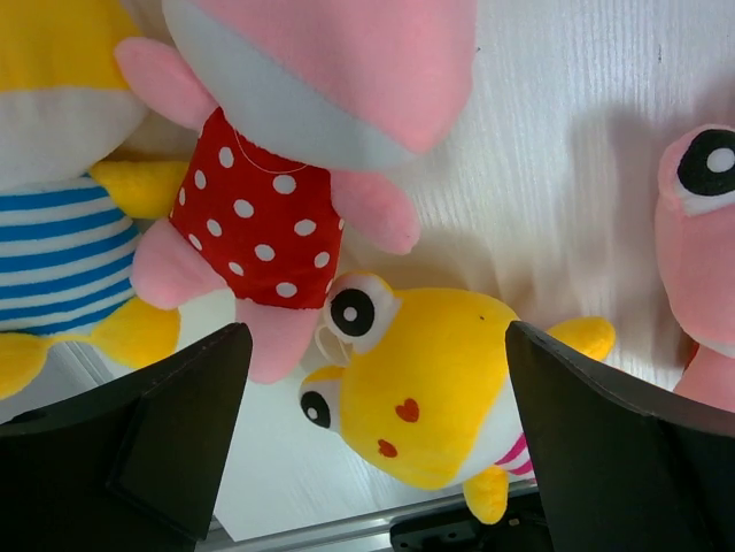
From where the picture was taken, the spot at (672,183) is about 18.8 cm away.
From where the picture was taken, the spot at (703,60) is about 20.7 cm away.
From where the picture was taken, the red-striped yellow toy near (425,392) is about 20.2 cm away.
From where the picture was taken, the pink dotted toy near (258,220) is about 17.4 cm away.
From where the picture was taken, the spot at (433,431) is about 20.4 cm away.
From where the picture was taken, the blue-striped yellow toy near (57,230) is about 18.3 cm away.
